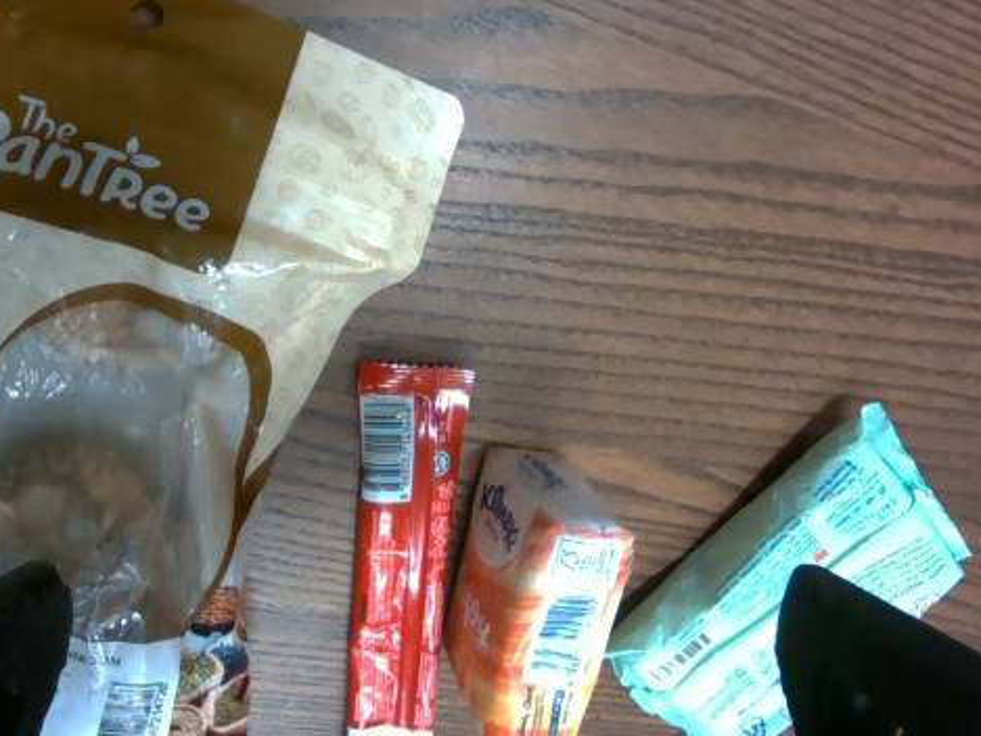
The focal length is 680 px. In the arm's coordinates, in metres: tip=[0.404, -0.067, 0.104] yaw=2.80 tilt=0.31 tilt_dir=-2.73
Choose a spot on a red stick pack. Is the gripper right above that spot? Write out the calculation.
Red stick pack: at (411, 394)
Going straight down, the gripper lands at: (326, 387)
Offset right in the image: about 0.024 m
Offset up in the image: about -0.001 m
Image right, in the arm's axes = (cos(yaw), sin(yaw)) = (cos(2.80), sin(2.80)) = (-0.942, 0.335)
Image up, in the arm's axes = (-sin(yaw), cos(yaw)) = (-0.335, -0.942)
Move = offset right * image right + offset up * image up = 0.024 * (-0.942, 0.335) + (-0.001) * (-0.335, -0.942) = (-0.022, 0.009) m
New position = tip + move = (0.404, -0.067) + (-0.022, 0.009) = (0.382, -0.058) m
Distance to move = sqrt((-0.022)^2 + 0.009^2) = 0.024 m
Lined up (within 0.02 m)? 0.024 >= 0.02, so no
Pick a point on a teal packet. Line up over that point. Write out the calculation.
Teal packet: at (848, 515)
Going straight down, the gripper lands at: (326, 387)
Offset right in the image: about 0.169 m
Offset up in the image: about -0.046 m
Image right, in the arm's axes = (cos(yaw), sin(yaw)) = (cos(2.80), sin(2.80)) = (-0.942, 0.335)
Image up, in the arm's axes = (-sin(yaw), cos(yaw)) = (-0.335, -0.942)
Move = offset right * image right + offset up * image up = 0.169 * (-0.942, 0.335) + (-0.046) * (-0.335, -0.942) = (-0.144, 0.100) m
New position = tip + move = (0.404, -0.067) + (-0.144, 0.100) = (0.260, 0.033) m
Distance to move = sqrt((-0.144)^2 + 0.100^2) = 0.175 m
Lined up to begin with (within 0.02 m)? 0.175 >= 0.02, so no
